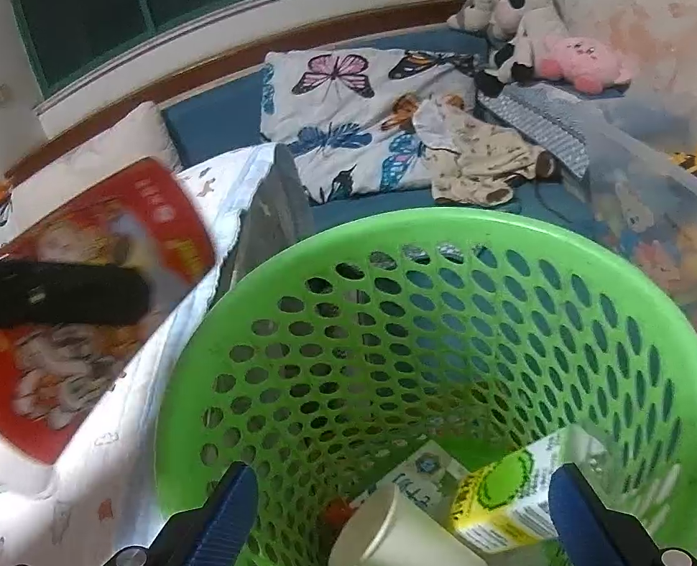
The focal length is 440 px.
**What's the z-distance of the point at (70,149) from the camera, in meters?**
1.470 meters.

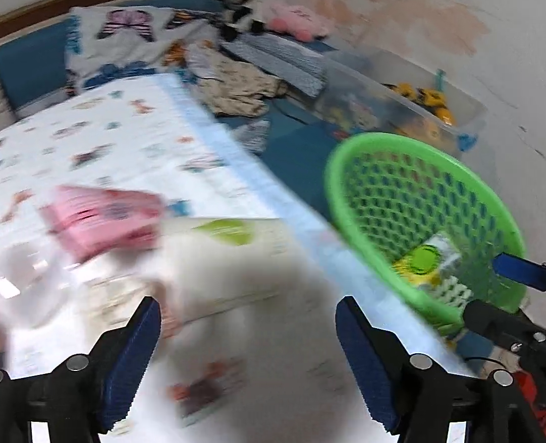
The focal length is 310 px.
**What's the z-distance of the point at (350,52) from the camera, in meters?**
0.844 meters.

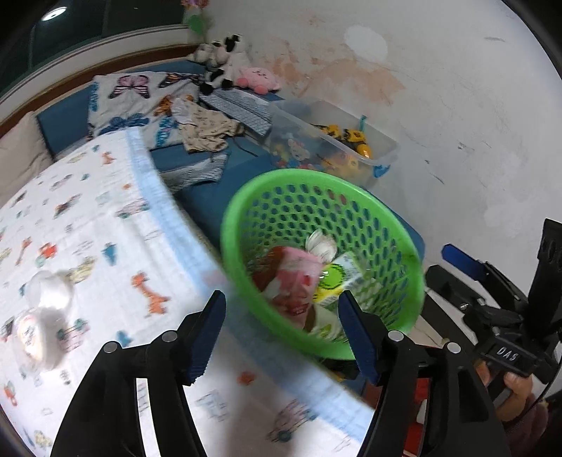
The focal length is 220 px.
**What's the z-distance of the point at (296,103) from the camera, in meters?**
0.756 meters.

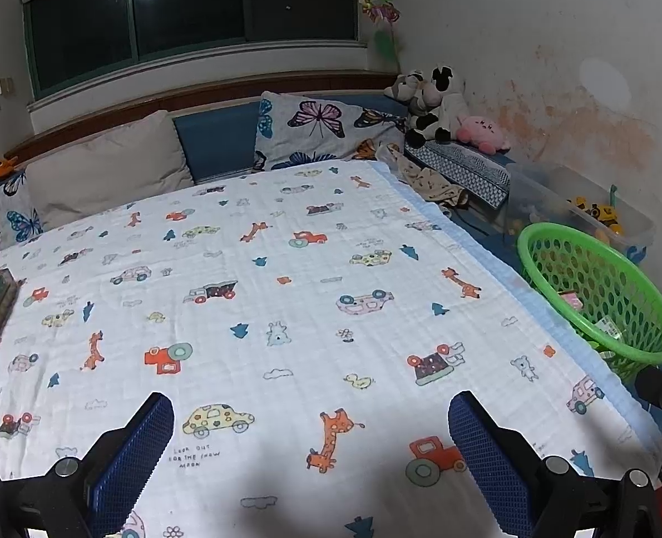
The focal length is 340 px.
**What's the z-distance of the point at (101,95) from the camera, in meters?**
1.412 meters.

